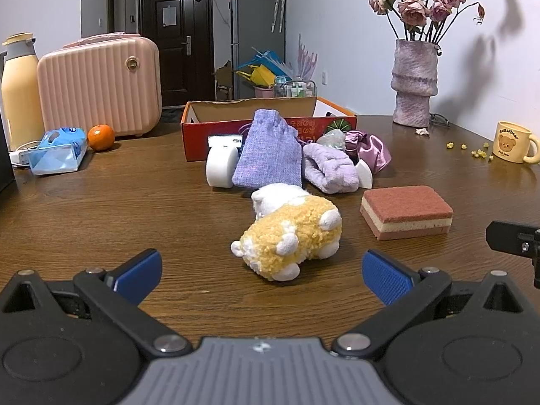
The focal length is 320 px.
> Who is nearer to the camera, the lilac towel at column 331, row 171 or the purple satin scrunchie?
the lilac towel
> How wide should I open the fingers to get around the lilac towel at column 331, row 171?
3.0 in
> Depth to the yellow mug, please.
21.4 in
